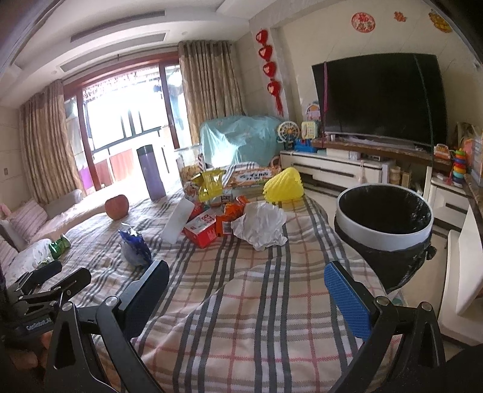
**How wide is the crumpled white bag located at (261, 225) where the fingers would close on it?
[A] 32 inches
[B] 15 inches
[C] 7 inches
[D] 3 inches**
[D] 3 inches

**Please report the distance between the lens and the black liner located at (385, 221).
[A] 29 inches
[B] 13 inches**
[B] 13 inches

**how far away is the yellow wrapper located at (284, 184) from the TV located at (380, 97)
[A] 28 inches
[B] 54 inches
[C] 15 inches
[D] 8 inches**
[B] 54 inches

**What is the true 3D distance from the black liner located at (385, 221) to the crumpled white bag located at (261, 225)?
[A] 8 inches
[B] 18 inches
[C] 12 inches**
[C] 12 inches

